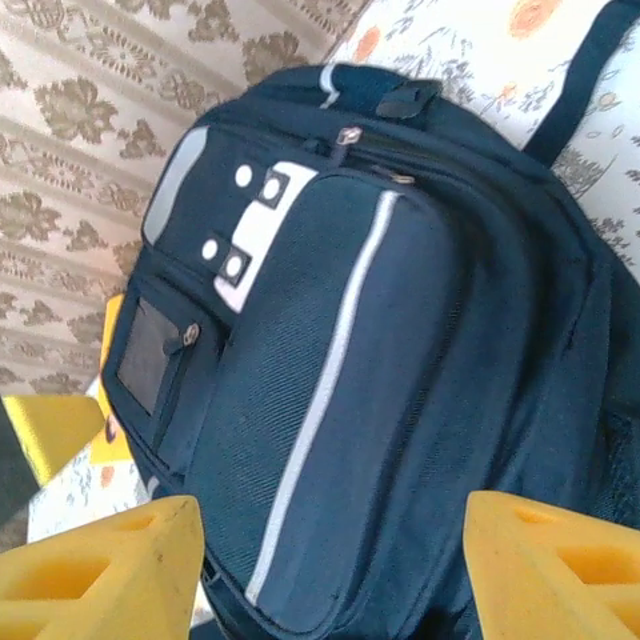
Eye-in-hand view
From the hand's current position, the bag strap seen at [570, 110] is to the right.
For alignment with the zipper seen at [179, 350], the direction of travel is left.
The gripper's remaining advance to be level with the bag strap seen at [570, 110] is 235 millimeters.
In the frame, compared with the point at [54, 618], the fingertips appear higher.
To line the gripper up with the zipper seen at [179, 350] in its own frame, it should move 111 millimeters left and 116 millimeters down.
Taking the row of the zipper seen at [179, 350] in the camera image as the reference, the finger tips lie below it.
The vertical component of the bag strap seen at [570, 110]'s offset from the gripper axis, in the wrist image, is 56 millimeters up.
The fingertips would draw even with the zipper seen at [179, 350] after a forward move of 280 millimeters.
